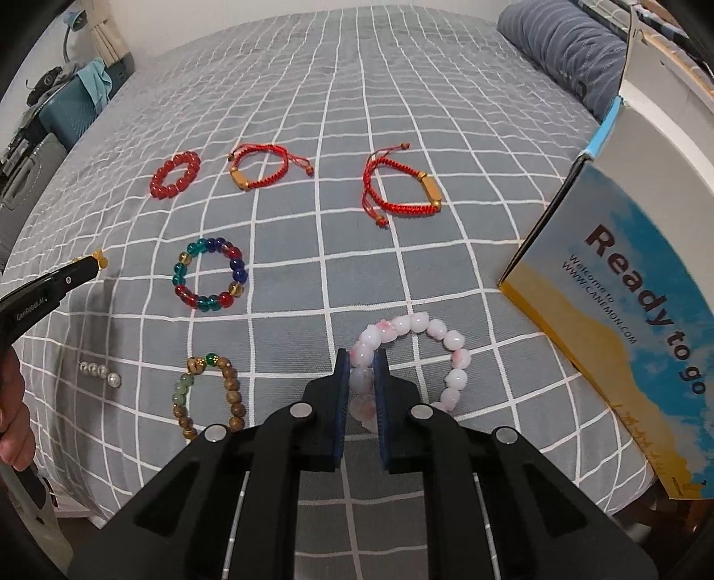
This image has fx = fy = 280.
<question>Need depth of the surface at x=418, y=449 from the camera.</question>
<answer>Roughly 6.2 centimeters from the viewpoint.</answer>
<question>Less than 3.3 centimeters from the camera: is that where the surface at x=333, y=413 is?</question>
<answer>nope</answer>
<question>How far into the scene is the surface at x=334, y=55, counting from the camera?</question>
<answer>Approximately 41.8 centimeters.</answer>
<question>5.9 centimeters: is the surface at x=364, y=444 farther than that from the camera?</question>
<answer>yep</answer>
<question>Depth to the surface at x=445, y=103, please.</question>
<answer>It's 29.3 centimeters away.</answer>
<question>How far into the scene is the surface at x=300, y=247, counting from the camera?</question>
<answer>It's 17.9 centimeters away.</answer>
